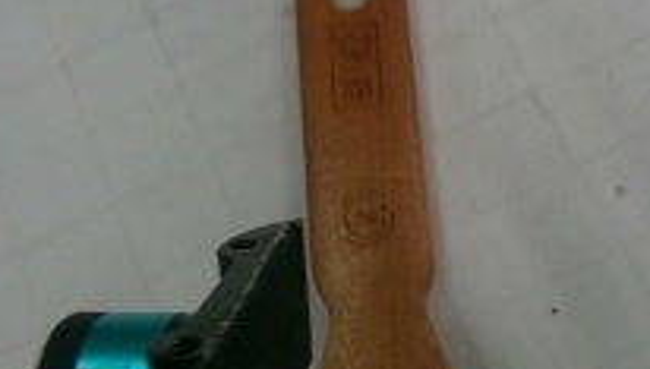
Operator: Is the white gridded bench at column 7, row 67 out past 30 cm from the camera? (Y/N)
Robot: N.
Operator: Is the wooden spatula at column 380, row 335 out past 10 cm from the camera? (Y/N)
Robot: Y.
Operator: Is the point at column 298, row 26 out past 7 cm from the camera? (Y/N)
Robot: Y.
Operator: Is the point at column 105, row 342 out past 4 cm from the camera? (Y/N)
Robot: Y.
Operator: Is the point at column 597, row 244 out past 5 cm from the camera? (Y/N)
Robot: Y.
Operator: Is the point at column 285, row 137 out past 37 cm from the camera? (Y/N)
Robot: N.
